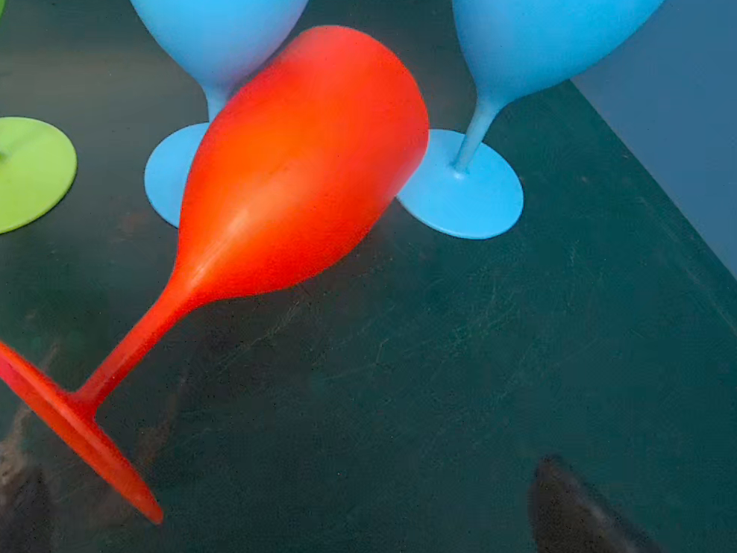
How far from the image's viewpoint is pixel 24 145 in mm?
228

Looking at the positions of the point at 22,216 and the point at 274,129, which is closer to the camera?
the point at 274,129

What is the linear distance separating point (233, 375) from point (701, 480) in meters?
0.18

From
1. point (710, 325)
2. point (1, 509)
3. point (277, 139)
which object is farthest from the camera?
point (710, 325)

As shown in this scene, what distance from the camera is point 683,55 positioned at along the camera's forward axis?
34.9 cm

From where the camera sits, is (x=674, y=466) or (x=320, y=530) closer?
(x=320, y=530)

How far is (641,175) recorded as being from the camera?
0.32 m

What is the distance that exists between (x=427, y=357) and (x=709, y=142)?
24.5 centimetres

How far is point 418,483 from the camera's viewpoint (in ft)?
0.65

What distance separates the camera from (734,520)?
222 mm

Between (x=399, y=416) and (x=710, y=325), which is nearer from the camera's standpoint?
(x=399, y=416)

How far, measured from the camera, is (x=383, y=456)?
0.20 meters

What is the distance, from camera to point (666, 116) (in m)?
0.37

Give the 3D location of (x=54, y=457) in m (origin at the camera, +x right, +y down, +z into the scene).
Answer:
(-0.110, 0.059, 0.169)

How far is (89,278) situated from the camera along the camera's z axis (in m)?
0.20

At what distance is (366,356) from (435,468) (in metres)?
0.04

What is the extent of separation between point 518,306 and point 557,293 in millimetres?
23

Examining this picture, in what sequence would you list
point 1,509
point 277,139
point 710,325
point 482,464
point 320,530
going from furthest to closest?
point 710,325
point 482,464
point 320,530
point 277,139
point 1,509

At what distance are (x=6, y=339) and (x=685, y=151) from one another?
40.0 cm

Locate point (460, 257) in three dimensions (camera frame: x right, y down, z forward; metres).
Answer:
(0.043, -0.011, 0.259)

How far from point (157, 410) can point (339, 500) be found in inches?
2.83

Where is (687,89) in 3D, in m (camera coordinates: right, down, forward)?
(0.201, -0.115, 0.350)

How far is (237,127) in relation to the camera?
0.16 m
